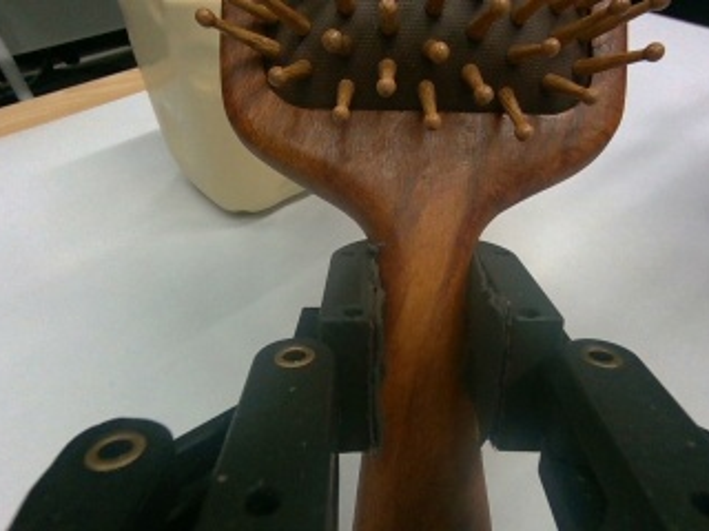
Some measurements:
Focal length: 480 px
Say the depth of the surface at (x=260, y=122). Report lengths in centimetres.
From the viewpoint of this photo, the surface at (x=260, y=122) is 8.1 cm away.
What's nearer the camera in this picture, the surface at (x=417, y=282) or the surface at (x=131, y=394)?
The surface at (x=417, y=282) and the surface at (x=131, y=394) differ in depth, and the closer of them is the surface at (x=417, y=282).
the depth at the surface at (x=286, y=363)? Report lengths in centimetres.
From the look of it, the surface at (x=286, y=363) is 6.7 cm from the camera.
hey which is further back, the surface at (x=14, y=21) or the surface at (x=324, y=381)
Ranking the surface at (x=14, y=21) and the surface at (x=324, y=381) by depth, the farther comes out as the surface at (x=14, y=21).
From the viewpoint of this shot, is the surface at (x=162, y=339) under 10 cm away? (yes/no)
No
